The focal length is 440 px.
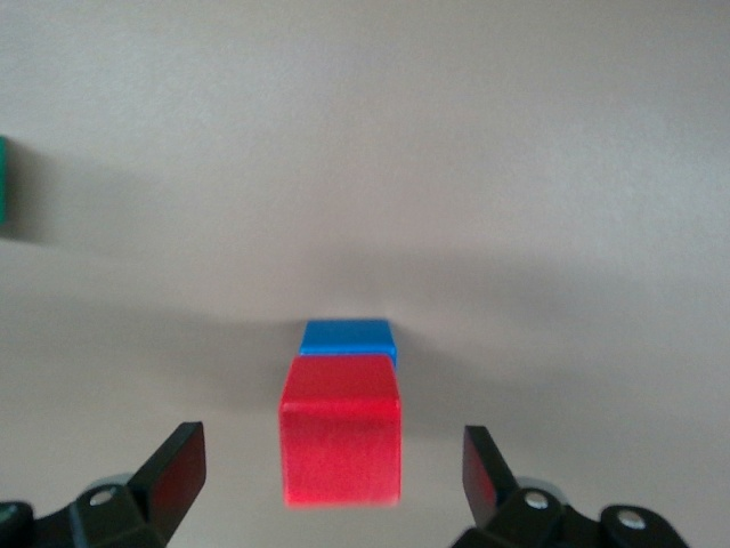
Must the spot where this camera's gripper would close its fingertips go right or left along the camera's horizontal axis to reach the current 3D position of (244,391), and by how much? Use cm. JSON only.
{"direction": "left", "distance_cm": 6.6}

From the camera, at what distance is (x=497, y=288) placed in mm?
268

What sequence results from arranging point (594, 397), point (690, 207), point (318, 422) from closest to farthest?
1. point (318, 422)
2. point (690, 207)
3. point (594, 397)

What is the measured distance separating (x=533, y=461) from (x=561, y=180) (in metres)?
0.184

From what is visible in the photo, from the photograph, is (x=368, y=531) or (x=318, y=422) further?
(x=368, y=531)

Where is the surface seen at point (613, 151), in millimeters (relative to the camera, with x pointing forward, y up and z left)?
(255, 72, -143)

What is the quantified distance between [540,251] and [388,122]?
118mm

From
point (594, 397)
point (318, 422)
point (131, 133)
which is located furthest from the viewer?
point (594, 397)

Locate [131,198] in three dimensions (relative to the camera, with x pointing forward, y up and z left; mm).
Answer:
(248, 44, 133)

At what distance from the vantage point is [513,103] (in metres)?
0.247

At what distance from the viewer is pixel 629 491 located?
303 mm

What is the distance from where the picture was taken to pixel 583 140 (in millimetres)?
253

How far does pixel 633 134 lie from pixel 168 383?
0.315 m

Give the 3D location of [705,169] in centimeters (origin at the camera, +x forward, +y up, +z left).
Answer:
(25.9, 6.3, -20.0)

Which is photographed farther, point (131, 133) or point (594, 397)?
point (594, 397)

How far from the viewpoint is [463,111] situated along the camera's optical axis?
0.246 meters

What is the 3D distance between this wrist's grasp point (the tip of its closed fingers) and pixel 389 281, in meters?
0.118

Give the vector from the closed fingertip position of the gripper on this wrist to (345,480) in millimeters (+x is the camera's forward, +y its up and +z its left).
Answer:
(21, -26, -1)

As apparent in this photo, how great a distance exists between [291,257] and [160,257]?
7.6 cm

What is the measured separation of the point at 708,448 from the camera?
0.299m

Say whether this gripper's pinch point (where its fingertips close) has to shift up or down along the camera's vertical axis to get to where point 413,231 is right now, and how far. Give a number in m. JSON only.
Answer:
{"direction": "up", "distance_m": 0.086}

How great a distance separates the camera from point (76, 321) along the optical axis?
26.1 centimetres

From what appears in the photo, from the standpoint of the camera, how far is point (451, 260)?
263mm

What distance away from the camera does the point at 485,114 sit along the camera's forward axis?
247 millimetres

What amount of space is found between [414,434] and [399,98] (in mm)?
206

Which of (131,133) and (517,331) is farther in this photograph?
(517,331)

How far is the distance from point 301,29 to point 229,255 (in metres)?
0.130
